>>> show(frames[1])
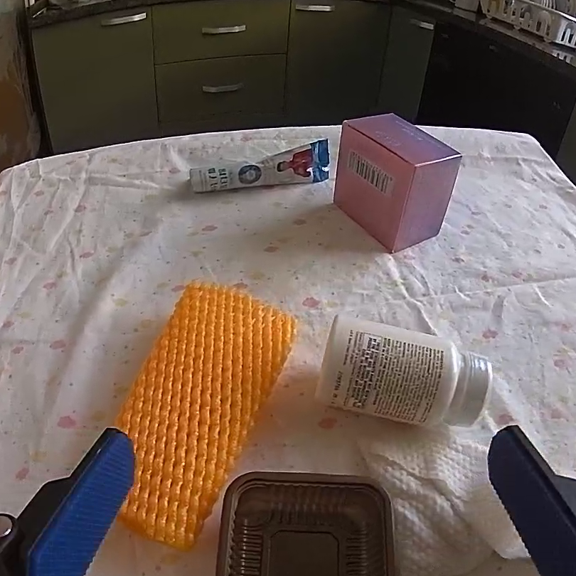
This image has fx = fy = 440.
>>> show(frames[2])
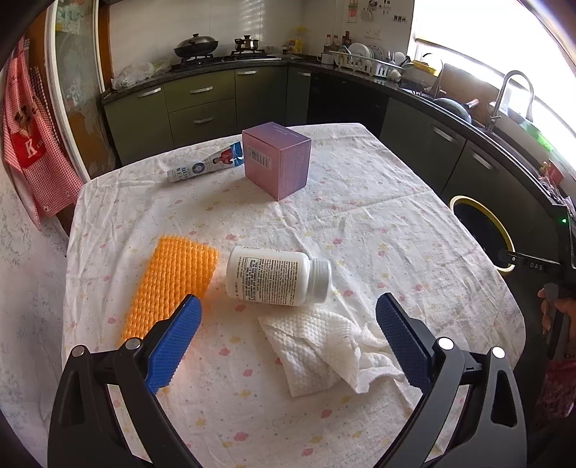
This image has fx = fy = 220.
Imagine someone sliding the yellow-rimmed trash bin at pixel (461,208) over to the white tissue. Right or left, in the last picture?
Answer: Left.
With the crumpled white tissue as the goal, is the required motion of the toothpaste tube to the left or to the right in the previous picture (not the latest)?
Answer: Right.
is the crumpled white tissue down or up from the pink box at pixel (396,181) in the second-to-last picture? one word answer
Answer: Down.
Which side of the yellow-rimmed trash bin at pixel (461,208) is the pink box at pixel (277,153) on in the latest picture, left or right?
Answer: Left.
